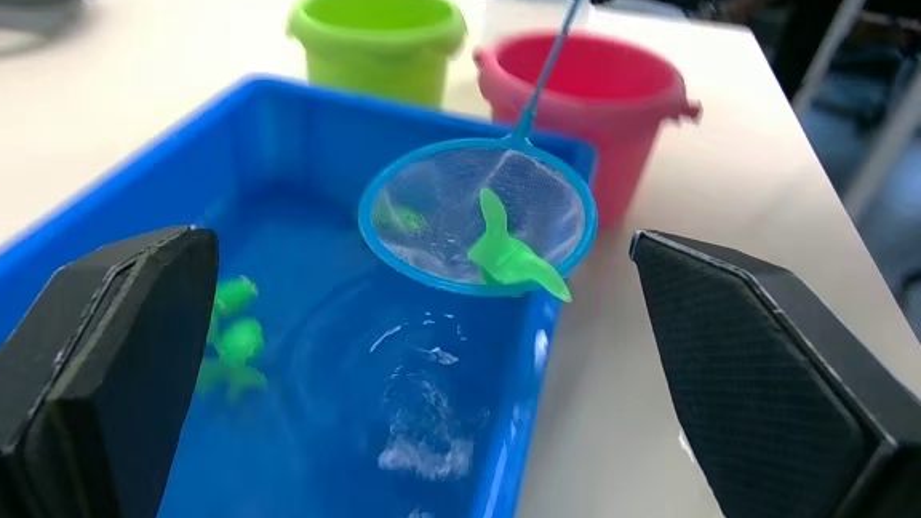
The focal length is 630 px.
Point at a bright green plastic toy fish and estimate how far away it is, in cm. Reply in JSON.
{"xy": [507, 262], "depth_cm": 17.9}
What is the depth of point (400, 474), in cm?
20.7
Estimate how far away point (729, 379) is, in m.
0.07
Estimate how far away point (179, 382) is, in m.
0.08
